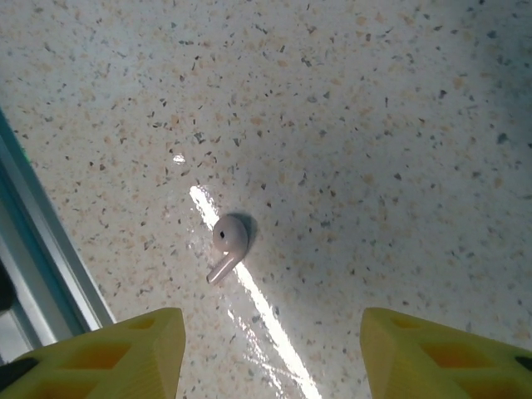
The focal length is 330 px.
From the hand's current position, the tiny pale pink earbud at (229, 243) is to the left.
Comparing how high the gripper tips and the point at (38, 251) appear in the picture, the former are lower.
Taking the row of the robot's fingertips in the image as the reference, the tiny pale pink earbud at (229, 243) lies above it.
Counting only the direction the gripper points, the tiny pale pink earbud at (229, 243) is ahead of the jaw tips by 0.05 meters.
